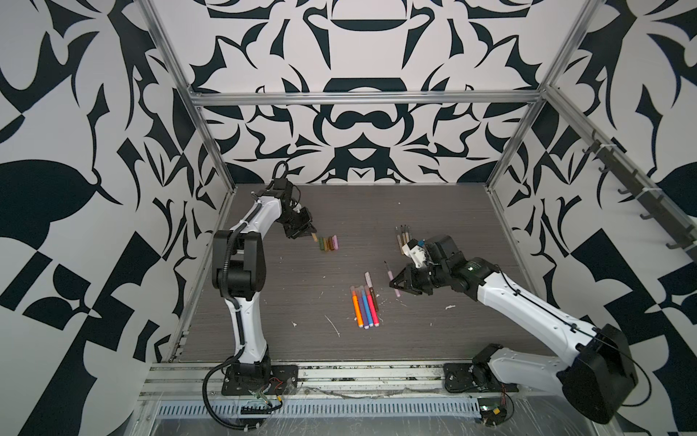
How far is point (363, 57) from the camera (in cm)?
86.5
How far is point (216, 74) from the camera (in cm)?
90.0
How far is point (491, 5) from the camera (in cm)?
76.6
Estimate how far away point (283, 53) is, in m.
0.855
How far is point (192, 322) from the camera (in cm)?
87.5
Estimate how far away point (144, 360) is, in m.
0.754
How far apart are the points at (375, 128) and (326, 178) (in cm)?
32.1
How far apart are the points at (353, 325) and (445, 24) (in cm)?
93.3
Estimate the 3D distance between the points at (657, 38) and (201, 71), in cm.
120.1
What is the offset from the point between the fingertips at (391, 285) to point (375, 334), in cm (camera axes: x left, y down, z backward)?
4.0, 16.2, -5.2
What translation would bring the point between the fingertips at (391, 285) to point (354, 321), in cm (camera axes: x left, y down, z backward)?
10.2, 13.2, -7.2
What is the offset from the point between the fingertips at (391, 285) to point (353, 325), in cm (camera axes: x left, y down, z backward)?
10.8, 14.2, -6.4
